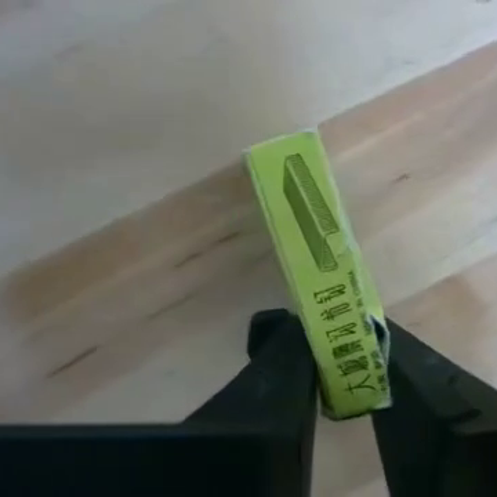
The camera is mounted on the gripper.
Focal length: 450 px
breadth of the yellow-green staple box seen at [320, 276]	14 mm.
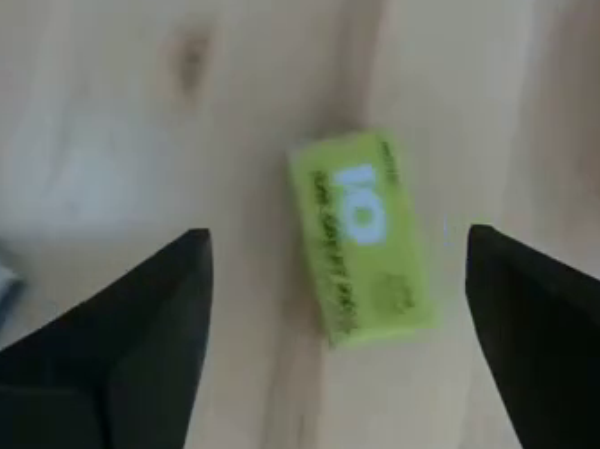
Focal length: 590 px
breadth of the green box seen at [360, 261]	28 mm.
